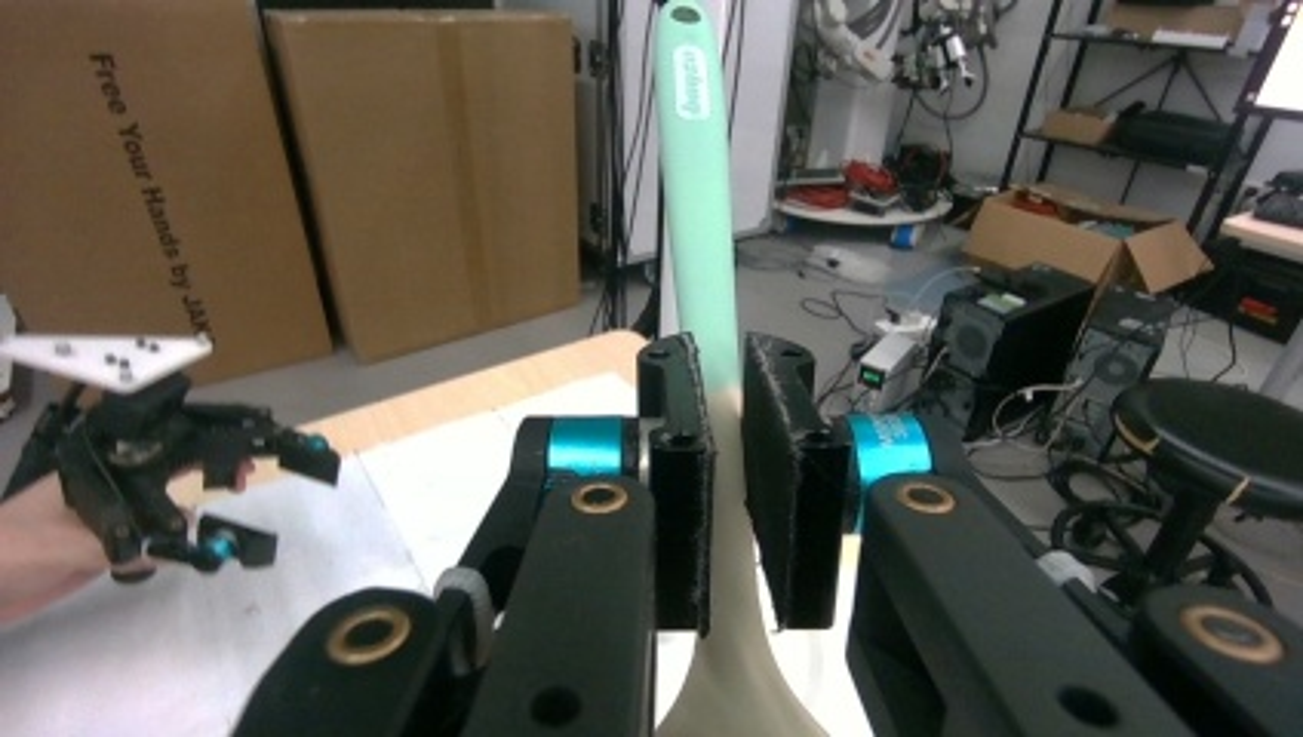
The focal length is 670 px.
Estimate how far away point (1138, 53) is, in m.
2.471
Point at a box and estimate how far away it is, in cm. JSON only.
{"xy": [428, 90], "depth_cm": 174.0}
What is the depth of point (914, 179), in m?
2.987
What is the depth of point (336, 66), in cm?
159.1
